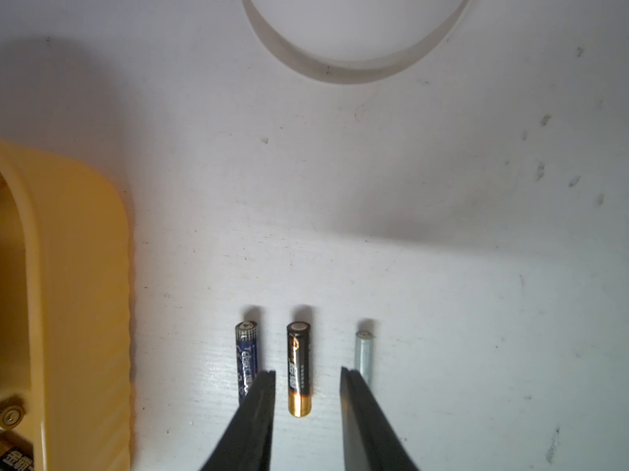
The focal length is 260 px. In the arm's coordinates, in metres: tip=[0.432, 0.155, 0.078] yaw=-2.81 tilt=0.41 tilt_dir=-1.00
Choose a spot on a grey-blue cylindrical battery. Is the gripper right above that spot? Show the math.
Grey-blue cylindrical battery: at (247, 327)
Where the gripper would land: (316, 316)
Gap right in the picture: about -0.040 m
Gap up in the picture: about -0.005 m
Picture right, in the arm's axes = (cos(yaw), sin(yaw)) = (cos(-2.81), sin(-2.81)) = (-0.946, -0.326)
Picture up, in the arm's axes = (-sin(yaw), cos(yaw)) = (0.326, -0.946)
Move = gap right * picture right + gap up * picture up = -0.040 * (-0.946, -0.326) + (-0.005) * (0.326, -0.946) = (0.036, 0.018) m
Goal = tip + move = (0.432, 0.155) + (0.036, 0.018) = (0.468, 0.173) m
Distance to move = sqrt(0.036^2 + 0.018^2) = 0.040 m
Lined up (within 0.02 m)? 0.040 >= 0.02, so no
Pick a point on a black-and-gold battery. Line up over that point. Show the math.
Black-and-gold battery: at (300, 381)
Where the gripper would land: (316, 316)
Gap right in the picture: about -0.008 m
Gap up in the picture: about -0.032 m
Picture right, in the arm's axes = (cos(yaw), sin(yaw)) = (cos(-2.81), sin(-2.81)) = (-0.946, -0.326)
Picture up, in the arm's axes = (-sin(yaw), cos(yaw)) = (0.326, -0.946)
Move = gap right * picture right + gap up * picture up = -0.008 * (-0.946, -0.326) + (-0.032) * (0.326, -0.946) = (-0.003, 0.033) m
Goal = tip + move = (0.432, 0.155) + (-0.003, 0.033) = (0.429, 0.188) m
Distance to move = sqrt((-0.003)^2 + 0.033^2) = 0.033 m
Lined up before the move (within 0.02 m)? 0.033 >= 0.02, so no
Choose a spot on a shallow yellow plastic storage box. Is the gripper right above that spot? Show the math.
Shallow yellow plastic storage box: at (27, 257)
Where the gripper would land: (316, 316)
Gap right in the picture: about -0.107 m
Gap up in the picture: about 0.041 m
Picture right, in the arm's axes = (cos(yaw), sin(yaw)) = (cos(-2.81), sin(-2.81)) = (-0.946, -0.326)
Picture up, in the arm's axes = (-sin(yaw), cos(yaw)) = (0.326, -0.946)
Move = gap right * picture right + gap up * picture up = -0.107 * (-0.946, -0.326) + 0.041 * (0.326, -0.946) = (0.115, -0.004) m
Goal = tip + move = (0.432, 0.155) + (0.115, -0.004) = (0.547, 0.151) m
Distance to move = sqrt(0.115^2 + (-0.004)^2) = 0.115 m
Lined up (within 0.02 m)? 0.115 >= 0.02, so no
